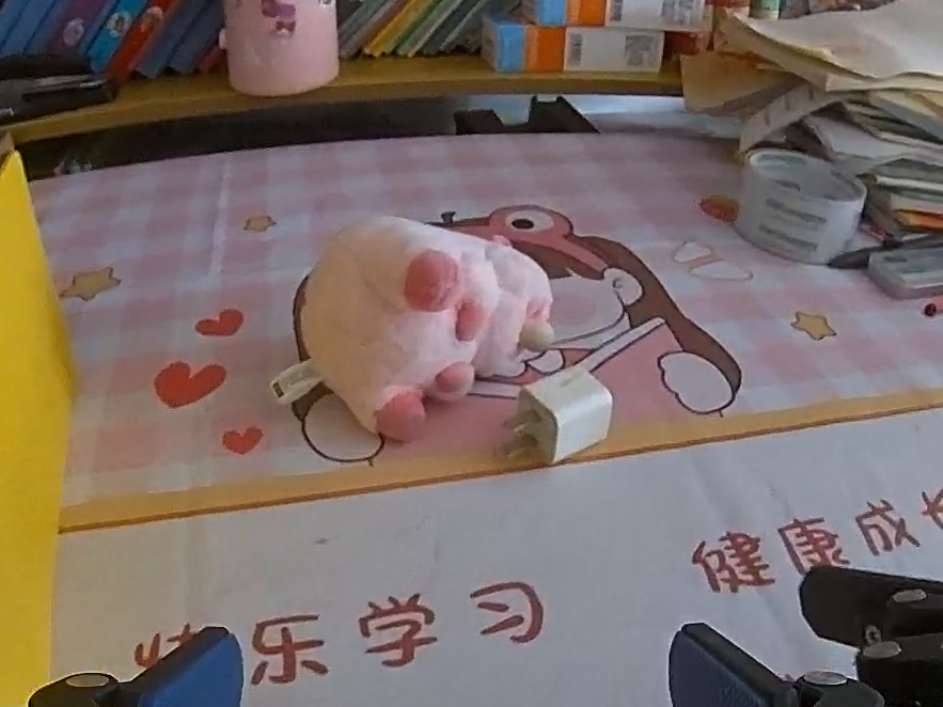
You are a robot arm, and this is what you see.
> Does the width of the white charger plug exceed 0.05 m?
Nope.
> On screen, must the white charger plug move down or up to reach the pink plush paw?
Up.
